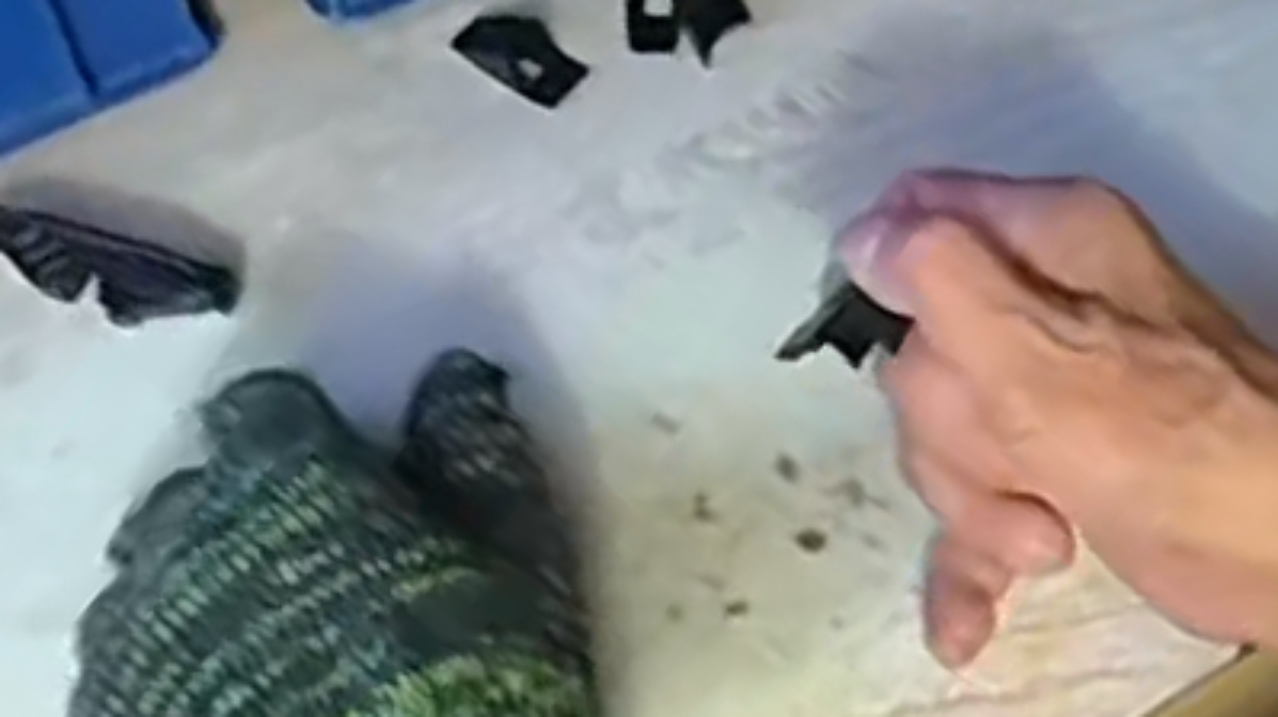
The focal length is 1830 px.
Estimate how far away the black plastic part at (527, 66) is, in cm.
54.8
